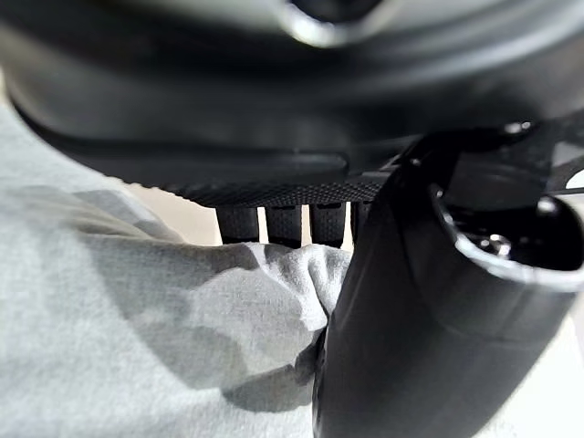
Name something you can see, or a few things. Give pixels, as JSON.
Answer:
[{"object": "grey fabric", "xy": [137, 318]}]

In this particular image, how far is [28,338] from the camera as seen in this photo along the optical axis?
8.5cm

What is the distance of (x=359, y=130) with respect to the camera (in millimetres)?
56

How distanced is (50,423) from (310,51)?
119 millimetres

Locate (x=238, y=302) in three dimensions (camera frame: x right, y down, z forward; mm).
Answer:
(-22, 25, 94)

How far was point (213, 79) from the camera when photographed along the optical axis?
4.8cm

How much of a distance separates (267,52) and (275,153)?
2.0 cm

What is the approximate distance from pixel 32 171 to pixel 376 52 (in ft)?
0.62

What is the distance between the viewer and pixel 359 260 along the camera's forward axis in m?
0.07

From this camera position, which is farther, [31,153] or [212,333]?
[31,153]

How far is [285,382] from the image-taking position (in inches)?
3.47

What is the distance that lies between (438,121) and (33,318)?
0.13 meters

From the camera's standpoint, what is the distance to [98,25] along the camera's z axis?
1.65 inches

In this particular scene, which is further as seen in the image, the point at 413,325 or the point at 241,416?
the point at 241,416

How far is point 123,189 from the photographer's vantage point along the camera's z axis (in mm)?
165

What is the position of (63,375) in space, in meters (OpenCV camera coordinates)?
(-0.075, 0.045, 0.086)

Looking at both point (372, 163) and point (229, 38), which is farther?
point (372, 163)

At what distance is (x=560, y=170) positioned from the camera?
9.8 cm
